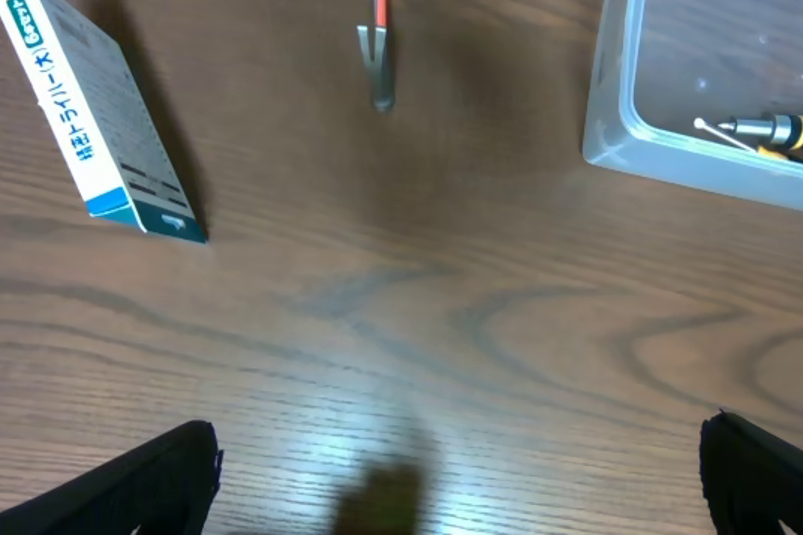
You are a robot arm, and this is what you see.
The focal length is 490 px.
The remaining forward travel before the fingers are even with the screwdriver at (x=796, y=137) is 28.7cm.
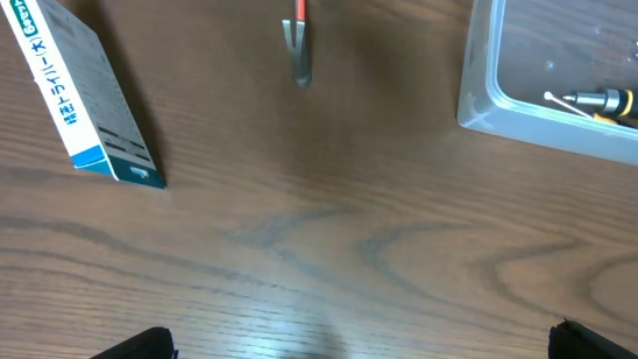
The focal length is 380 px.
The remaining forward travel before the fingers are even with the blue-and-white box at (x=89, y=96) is 19.5cm.
